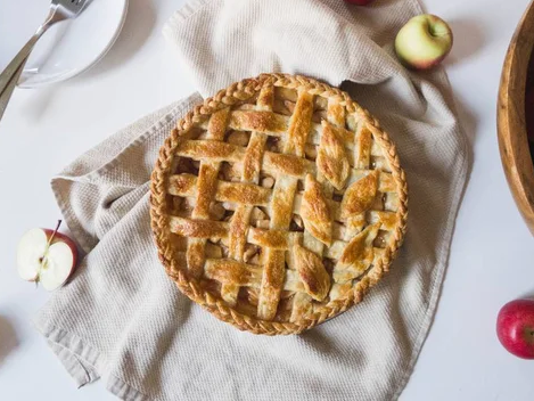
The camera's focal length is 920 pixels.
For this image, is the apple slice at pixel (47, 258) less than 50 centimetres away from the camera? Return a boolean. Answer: false
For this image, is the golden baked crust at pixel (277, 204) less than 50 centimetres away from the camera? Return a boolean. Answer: false
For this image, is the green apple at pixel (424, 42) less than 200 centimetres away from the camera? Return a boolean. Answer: true
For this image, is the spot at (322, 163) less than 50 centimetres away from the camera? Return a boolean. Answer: false
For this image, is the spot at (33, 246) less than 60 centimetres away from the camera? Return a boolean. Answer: false
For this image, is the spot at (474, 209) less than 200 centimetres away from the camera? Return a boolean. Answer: true
